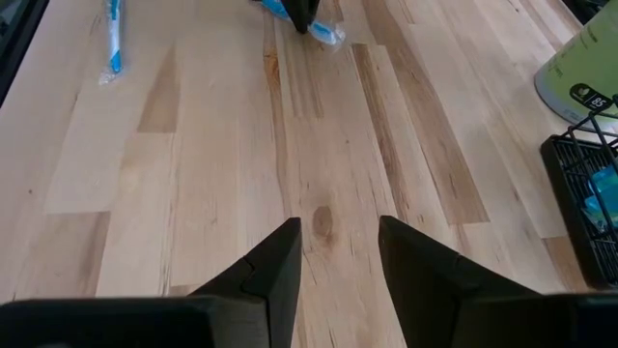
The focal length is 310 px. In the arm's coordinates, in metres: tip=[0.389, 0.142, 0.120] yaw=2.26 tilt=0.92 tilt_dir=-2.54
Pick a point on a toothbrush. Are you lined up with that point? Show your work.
Toothbrush: pixel (114, 17)
Going straight down, the gripper lands at: (310, 298)
Error right in the image ≈ -0.203 m
Error up in the image ≈ 0.254 m
Image right, in the arm's axes = (cos(yaw), sin(yaw)) = (cos(2.26), sin(2.26)) = (-0.636, 0.772)
Image up, in the arm's axes = (-sin(yaw), cos(yaw)) = (-0.772, -0.636)
Move = error right × image right + error up × image up = -0.203 × (-0.636, 0.772) + 0.254 × (-0.772, -0.636) = (-0.067, -0.318) m
Target = tip + move = (0.389, 0.142) + (-0.067, -0.318) = (0.322, -0.176) m
Distance to move = √((-0.067)² + (-0.318)²) = 0.325 m
Lined up (within 0.02 m)? 0.325 ≥ 0.02, so no
